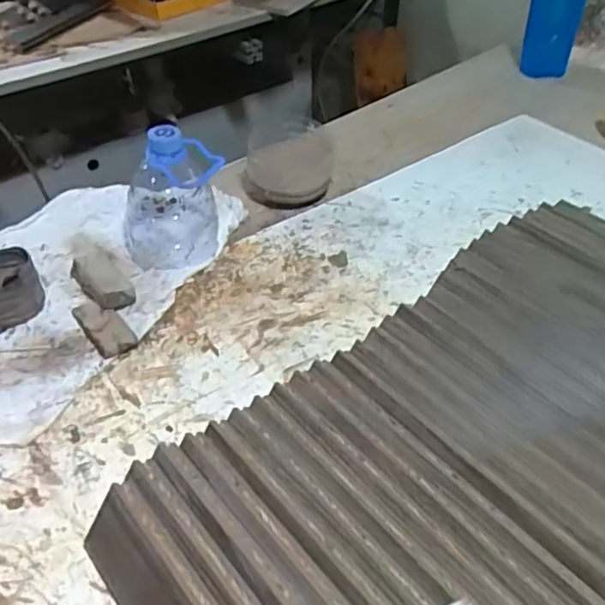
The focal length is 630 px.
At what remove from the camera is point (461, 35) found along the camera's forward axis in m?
1.53

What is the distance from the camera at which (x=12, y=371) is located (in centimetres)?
54.1

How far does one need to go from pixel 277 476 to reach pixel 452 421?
0.13m

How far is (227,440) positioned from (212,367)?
119 millimetres

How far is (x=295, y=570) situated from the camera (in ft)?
1.21

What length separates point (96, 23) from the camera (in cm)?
126.8

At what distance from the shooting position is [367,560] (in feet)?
1.23

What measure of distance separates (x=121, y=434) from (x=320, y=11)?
1.43 meters

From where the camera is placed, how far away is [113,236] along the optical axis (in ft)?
2.22

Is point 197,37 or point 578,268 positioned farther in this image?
point 197,37

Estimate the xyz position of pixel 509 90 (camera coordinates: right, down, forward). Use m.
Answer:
(0.309, -0.317, 0.935)

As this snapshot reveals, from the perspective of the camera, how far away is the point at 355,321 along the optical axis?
591mm

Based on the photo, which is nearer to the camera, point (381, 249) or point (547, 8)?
point (381, 249)

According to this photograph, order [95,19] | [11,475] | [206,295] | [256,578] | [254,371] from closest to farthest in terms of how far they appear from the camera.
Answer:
[256,578]
[11,475]
[254,371]
[206,295]
[95,19]

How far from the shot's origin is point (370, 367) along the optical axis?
0.49m

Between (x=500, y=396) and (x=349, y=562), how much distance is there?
17.7 cm

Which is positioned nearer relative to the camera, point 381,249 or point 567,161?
point 381,249

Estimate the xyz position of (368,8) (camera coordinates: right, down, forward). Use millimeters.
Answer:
(163, -721, 1539)

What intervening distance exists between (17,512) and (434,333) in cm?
34.3

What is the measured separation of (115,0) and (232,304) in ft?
3.32

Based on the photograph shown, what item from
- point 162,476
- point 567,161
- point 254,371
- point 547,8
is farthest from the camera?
point 547,8

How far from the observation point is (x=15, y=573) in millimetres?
413

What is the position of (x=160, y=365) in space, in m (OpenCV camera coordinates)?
(-0.124, 0.055, 0.548)
